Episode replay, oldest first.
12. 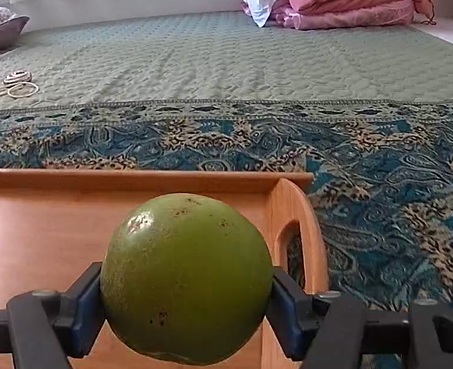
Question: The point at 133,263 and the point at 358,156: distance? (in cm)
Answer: 40

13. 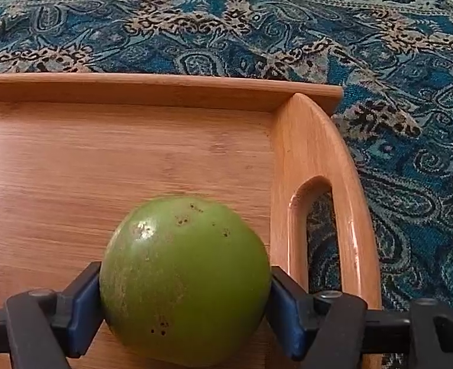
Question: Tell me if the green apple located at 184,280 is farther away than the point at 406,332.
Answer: Yes

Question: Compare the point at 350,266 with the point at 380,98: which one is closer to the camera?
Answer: point at 350,266

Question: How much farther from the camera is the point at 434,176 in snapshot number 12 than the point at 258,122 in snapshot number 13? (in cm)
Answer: 14

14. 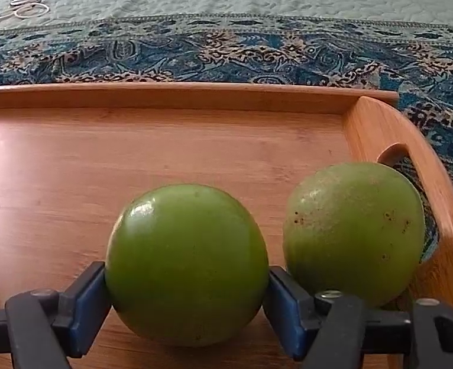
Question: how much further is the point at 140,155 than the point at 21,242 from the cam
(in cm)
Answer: 6

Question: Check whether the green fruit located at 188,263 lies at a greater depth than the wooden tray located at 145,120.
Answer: No

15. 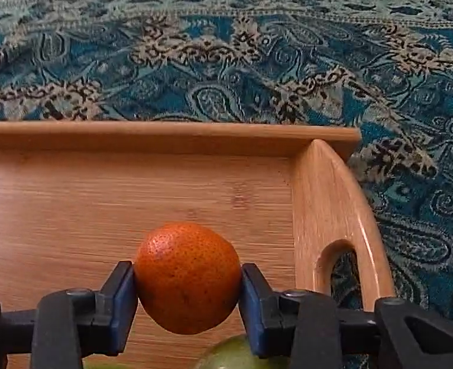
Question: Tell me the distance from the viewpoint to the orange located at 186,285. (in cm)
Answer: 13

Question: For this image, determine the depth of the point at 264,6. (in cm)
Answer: 42

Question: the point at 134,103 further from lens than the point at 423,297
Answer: Yes

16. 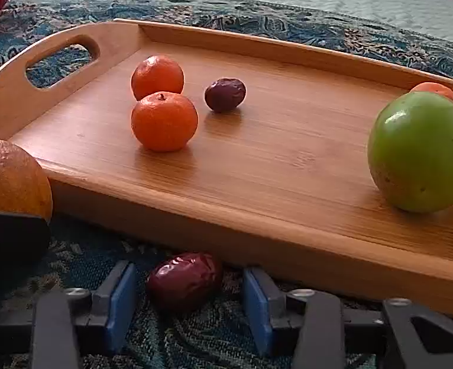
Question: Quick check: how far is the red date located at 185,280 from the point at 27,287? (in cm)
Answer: 6

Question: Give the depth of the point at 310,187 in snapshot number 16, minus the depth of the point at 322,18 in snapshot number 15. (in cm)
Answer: -18

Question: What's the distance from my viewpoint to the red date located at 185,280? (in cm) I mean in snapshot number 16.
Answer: 16

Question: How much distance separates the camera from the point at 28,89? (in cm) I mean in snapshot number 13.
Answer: 26

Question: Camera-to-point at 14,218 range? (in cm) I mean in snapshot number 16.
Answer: 13

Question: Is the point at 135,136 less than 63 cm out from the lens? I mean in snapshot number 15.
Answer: Yes

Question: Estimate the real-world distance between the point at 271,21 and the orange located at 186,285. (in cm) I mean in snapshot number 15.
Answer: 33

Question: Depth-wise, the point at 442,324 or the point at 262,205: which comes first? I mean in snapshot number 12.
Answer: point at 442,324

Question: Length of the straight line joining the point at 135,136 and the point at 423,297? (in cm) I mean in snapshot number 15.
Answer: 19

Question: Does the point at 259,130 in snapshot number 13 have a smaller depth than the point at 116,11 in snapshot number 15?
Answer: Yes

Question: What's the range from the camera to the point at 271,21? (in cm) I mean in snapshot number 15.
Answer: 39

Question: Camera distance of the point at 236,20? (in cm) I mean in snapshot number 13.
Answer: 37

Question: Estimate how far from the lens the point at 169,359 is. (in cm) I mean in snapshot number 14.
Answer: 16

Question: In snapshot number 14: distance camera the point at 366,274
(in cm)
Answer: 15

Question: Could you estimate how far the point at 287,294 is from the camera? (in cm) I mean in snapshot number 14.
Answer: 11

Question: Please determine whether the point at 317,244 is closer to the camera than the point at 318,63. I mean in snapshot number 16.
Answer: Yes

